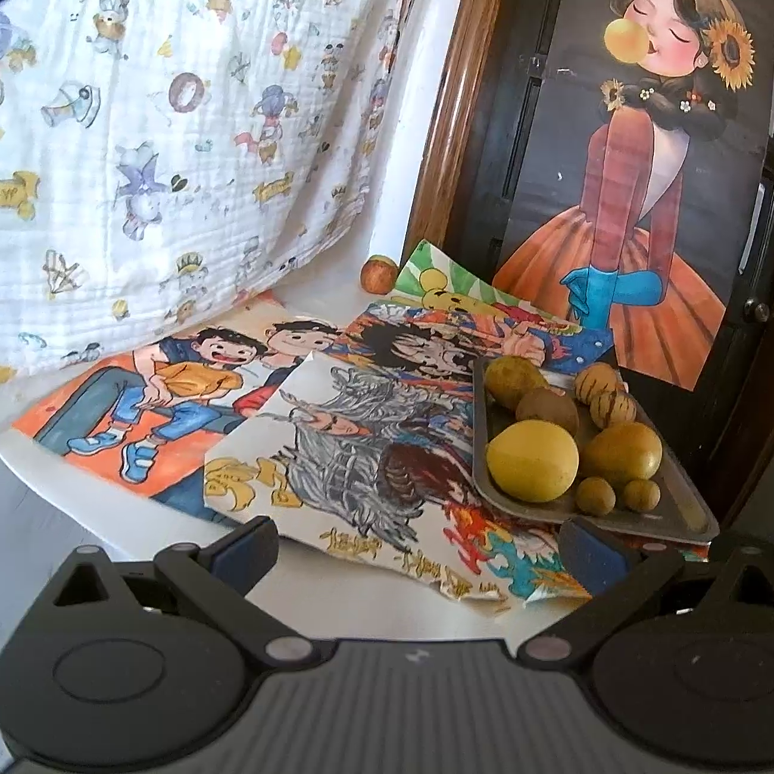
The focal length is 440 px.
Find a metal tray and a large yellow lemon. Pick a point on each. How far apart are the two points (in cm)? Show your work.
Metal tray: pixel (681, 517), depth ≈ 30.9 cm
Large yellow lemon: pixel (532, 461), depth ≈ 27.7 cm
Gap in the image plane ≈ 15.2 cm
Depth gap = 30.9 - 27.7 = 3.2 cm
Straight-line distance = √(gap in the image plane² + depth gap²) = √(15.2² + 3.2²) = 15.5 cm
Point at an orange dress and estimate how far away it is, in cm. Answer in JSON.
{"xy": [664, 340], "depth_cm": 97.8}
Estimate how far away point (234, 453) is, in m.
0.26
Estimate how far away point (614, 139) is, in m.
0.81
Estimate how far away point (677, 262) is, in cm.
89.2
